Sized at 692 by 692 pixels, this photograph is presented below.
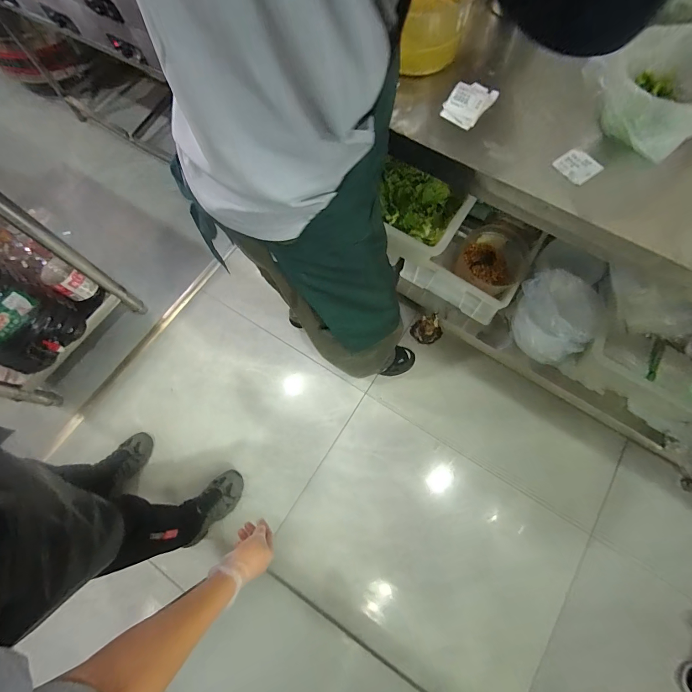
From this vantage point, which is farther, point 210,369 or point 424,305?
point 210,369

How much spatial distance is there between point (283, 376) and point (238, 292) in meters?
0.387

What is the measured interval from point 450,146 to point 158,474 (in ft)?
4.040

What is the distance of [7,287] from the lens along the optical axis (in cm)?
92.8

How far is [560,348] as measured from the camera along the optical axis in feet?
3.208

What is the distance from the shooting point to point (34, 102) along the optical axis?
175.0 cm

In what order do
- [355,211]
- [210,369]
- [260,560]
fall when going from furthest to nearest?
[210,369] → [260,560] → [355,211]

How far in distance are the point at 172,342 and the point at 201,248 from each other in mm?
480

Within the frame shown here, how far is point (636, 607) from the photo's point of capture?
1.067 m

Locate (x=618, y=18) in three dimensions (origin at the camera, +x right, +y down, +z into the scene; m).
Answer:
(0.161, -0.194, 0.206)

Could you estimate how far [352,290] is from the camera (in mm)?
577

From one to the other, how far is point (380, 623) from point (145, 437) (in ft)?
3.142

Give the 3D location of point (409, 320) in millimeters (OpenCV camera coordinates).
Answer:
(224, -89, 1228)

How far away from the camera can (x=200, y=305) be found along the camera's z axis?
136.8 centimetres

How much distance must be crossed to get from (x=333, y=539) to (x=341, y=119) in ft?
3.629

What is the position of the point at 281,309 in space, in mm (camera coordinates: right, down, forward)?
(-245, -140, 1329)

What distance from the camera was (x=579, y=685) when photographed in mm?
1014

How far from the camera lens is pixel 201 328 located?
4.387 feet

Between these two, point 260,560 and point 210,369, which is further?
point 210,369

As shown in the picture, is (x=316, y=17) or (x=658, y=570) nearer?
(x=316, y=17)

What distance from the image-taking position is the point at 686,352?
3.236ft

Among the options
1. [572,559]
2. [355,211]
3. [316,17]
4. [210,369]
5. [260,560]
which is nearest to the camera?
[316,17]

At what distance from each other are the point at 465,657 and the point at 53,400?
5.086 ft
